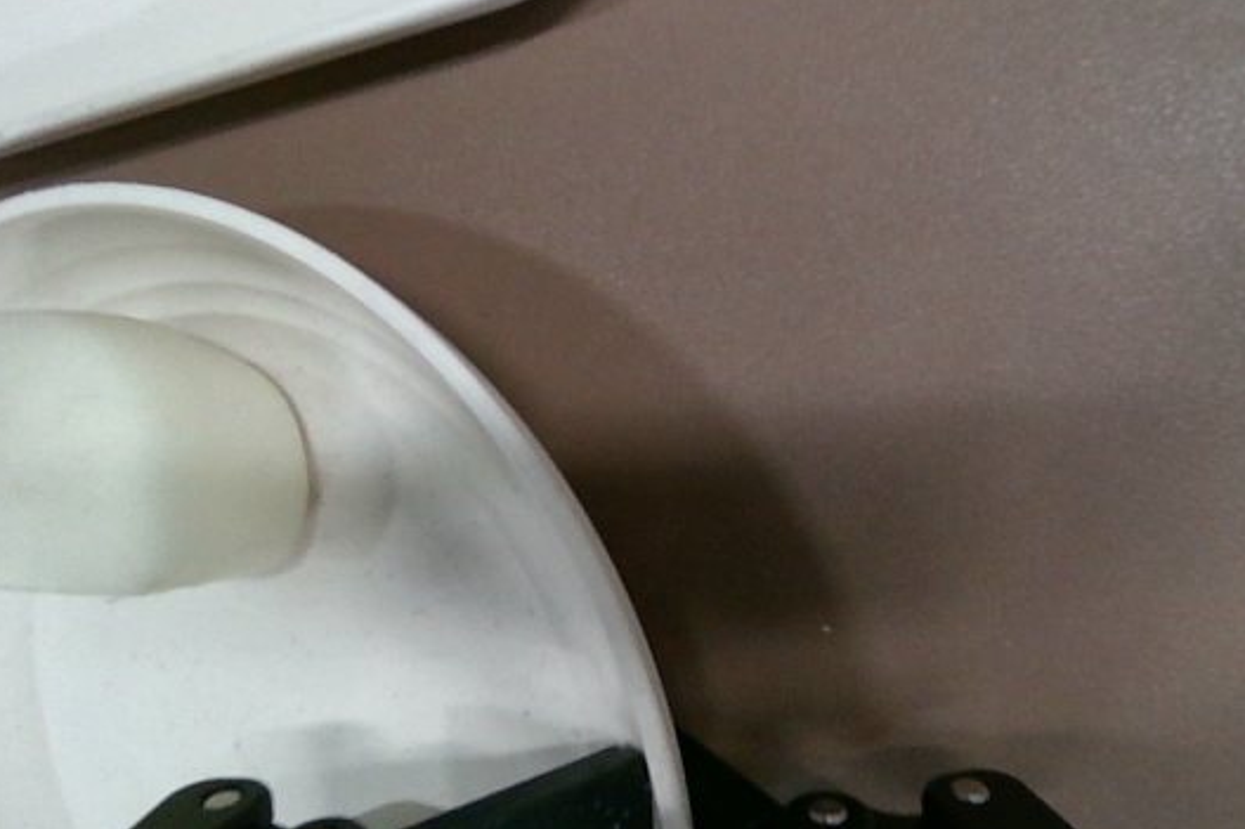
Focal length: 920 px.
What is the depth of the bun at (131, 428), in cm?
13.5
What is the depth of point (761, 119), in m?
0.13
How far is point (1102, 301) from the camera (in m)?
0.12
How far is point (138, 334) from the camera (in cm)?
13.3
